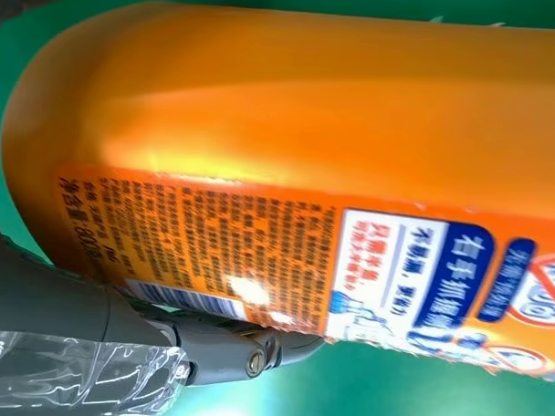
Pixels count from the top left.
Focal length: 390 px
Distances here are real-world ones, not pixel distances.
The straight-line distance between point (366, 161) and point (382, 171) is 3 millimetres.
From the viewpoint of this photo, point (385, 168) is 74 millimetres away.
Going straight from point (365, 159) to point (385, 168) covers 4 millimetres.
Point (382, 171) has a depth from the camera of 74 millimetres.
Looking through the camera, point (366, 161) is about 74 millimetres away.
